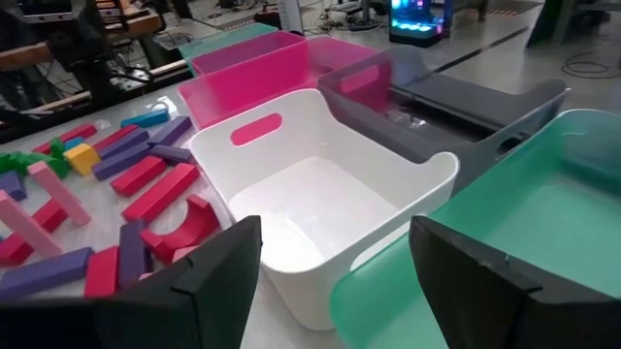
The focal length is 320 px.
Please say which is farther from the gripper's fingertips: the red block at (x=149, y=205) or the pink block at (x=44, y=174). Answer: The pink block.
What horizontal direction, left or right, takes the purple block at (x=50, y=272) to the red block at (x=149, y=205) in this picture? Answer: Right.
Hey, if I nudge the gripper 27cm forward, are the fingertips going to end up past the purple block at (x=50, y=272)? Answer: Yep.
Which vertical direction in the frame gets the red block at (x=149, y=205) over to the purple block at (x=50, y=272)? Answer: Down.
